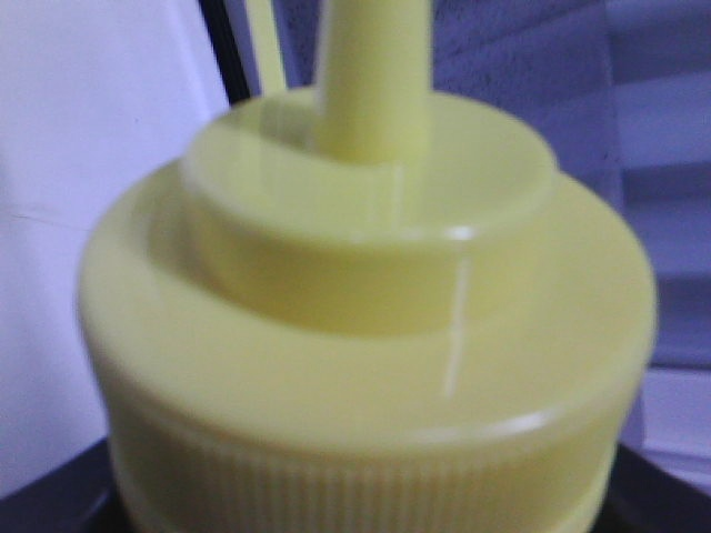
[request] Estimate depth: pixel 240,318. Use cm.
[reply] The camera is 6.1 centimetres from pixel 240,318.
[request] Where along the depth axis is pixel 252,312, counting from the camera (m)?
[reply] 0.063 metres or so.
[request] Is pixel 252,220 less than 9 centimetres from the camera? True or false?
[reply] true
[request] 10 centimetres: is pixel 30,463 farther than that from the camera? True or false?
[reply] true
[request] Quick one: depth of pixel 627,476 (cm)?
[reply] Pixel 627,476 sits about 7.0 centimetres away.
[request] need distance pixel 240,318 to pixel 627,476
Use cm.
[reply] Approximately 5.2 centimetres.
